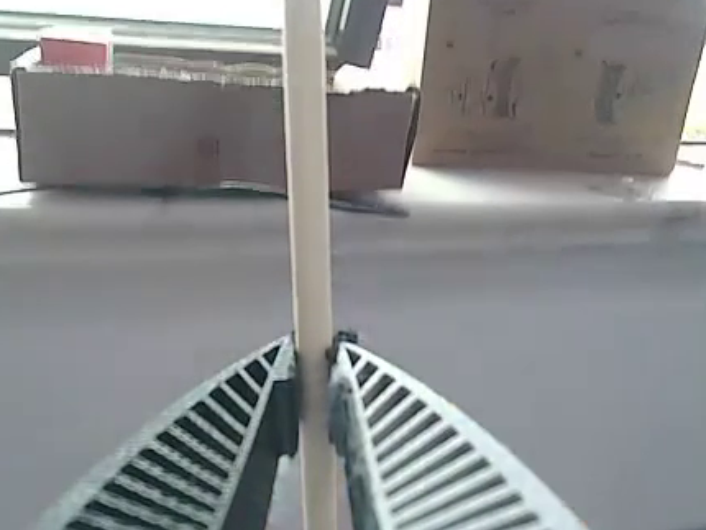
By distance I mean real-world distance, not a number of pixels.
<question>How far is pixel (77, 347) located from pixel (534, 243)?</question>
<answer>Looks like 262 millimetres.</answer>
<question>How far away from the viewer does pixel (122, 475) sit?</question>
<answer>It's 97 millimetres away.</answer>
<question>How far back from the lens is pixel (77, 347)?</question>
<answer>Looks like 379 millimetres.</answer>
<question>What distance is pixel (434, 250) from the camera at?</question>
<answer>About 438 millimetres from the camera.</answer>
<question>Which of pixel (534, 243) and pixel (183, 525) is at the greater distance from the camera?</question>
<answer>Pixel (534, 243) is more distant.</answer>
